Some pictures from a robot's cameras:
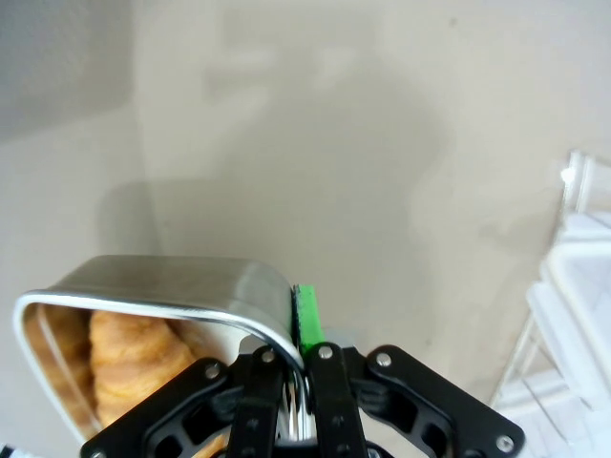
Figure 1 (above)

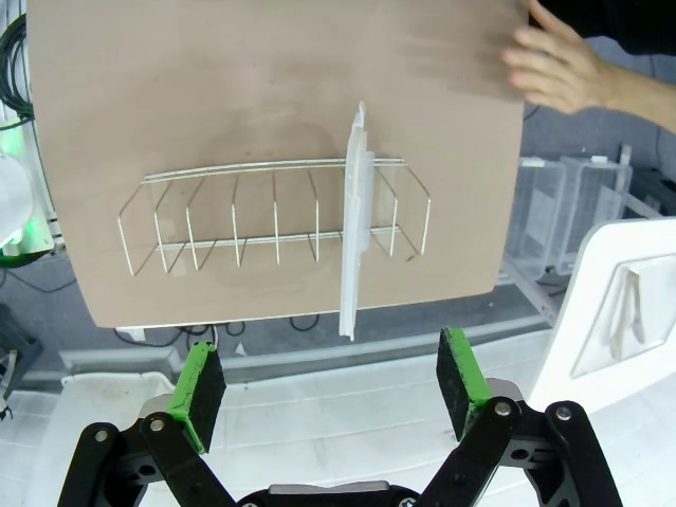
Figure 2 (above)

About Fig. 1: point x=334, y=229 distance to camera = 19.0 centimeters.
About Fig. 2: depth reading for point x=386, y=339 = 174.6 centimeters.
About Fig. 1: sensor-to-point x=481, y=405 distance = 7.9 centimeters.
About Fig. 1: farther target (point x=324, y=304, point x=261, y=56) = Point x=324, y=304.
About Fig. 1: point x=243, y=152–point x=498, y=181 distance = 14.7 centimeters.
